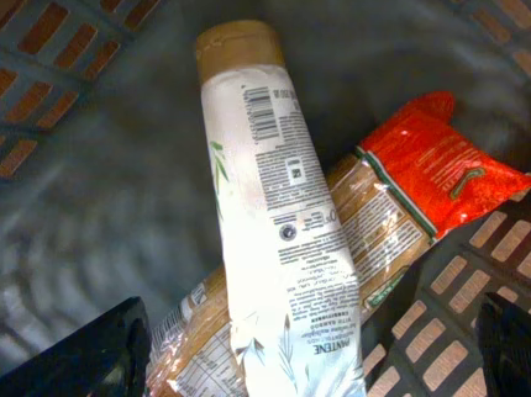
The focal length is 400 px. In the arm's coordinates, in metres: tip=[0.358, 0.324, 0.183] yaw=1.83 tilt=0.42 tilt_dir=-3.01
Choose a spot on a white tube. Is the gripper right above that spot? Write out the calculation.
White tube: at (272, 201)
Going straight down, the gripper lands at: (301, 235)
Gap right in the image ≈ -0.015 m
Gap up in the image ≈ 0.017 m
Image right, in the arm's axes = (cos(yaw), sin(yaw)) = (cos(1.83), sin(1.83)) = (-0.256, 0.967)
Image up, in the arm's axes = (-sin(yaw), cos(yaw)) = (-0.967, -0.256)
Move = gap right × image right + gap up × image up = -0.015 × (-0.256, 0.967) + 0.017 × (-0.967, -0.256) = (-0.013, -0.019) m
Goal = tip + move = (0.358, 0.324) + (-0.013, -0.019) = (0.345, 0.305) m
Distance to move = √((-0.013)² + (-0.019)²) = 0.023 m
Lined up (within 0.02 m)? 0.023 ≥ 0.02, so no
